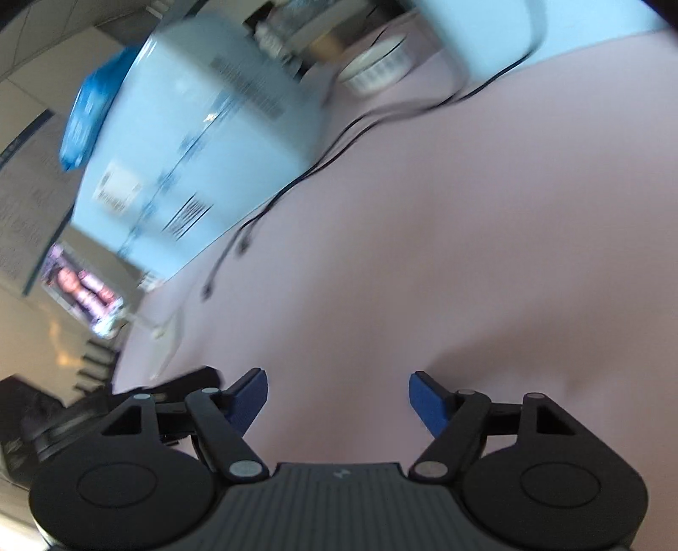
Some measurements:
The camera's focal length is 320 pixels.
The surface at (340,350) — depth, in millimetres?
Looks like 212 mm.
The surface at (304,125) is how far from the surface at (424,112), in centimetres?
I get 17.4 cm.
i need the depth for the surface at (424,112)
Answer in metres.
Its depth is about 0.283 m.
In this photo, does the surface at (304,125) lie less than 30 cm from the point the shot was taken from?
No.
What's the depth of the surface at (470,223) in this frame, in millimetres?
Approximately 188 mm.
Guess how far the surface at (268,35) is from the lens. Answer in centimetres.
143.1 cm.
